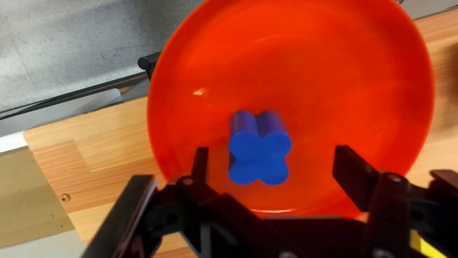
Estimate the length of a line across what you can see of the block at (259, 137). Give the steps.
Physical span ≈ 4.4 cm
Endpoints: (259, 180), (260, 113)
Span in pixels = √((260 − 259)² + (180 − 113)²) = 67 px
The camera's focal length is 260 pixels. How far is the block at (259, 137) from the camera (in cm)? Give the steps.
Depth = focal length × physical span ÷ span in pixels = 260 × 4.4 ÷ 67 = 17.1 cm
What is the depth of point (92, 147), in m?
0.199
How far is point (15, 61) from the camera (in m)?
0.754
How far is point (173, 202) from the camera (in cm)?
11.0
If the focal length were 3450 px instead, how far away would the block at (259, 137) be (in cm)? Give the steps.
Depth = focal length × physical span ÷ span in pixels = 3450 × 4.4 ÷ 67 = 226.6 cm
